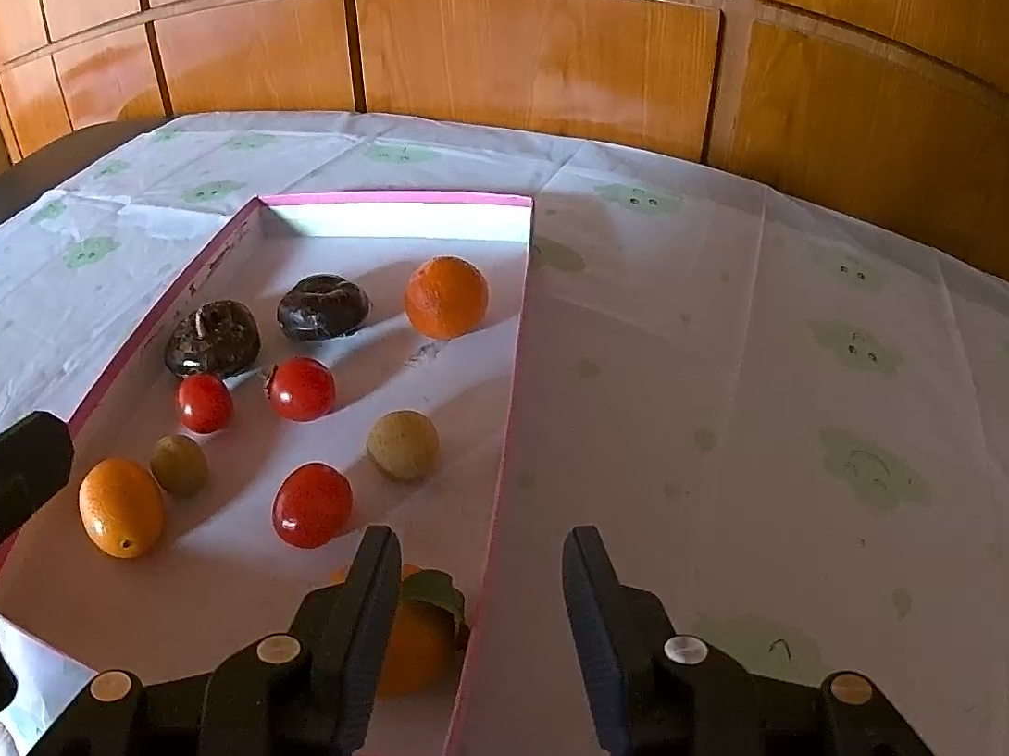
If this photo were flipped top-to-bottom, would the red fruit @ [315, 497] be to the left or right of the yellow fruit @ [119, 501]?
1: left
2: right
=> 2
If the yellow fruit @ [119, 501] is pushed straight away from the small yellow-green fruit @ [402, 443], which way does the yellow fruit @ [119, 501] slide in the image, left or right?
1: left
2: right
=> 1
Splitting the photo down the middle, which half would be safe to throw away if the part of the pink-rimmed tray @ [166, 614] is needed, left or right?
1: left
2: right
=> 2
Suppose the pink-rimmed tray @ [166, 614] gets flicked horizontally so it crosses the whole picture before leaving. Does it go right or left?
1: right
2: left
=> 1
